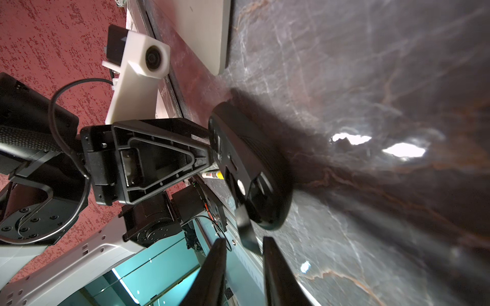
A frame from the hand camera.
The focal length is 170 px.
Based on the hand-eye camera, up or down to aim at the black mouse located at (252, 163)? Up
What is the projected distance from the fingertips to the black mouse located at (252, 163) along the approach direction? 0.022 metres
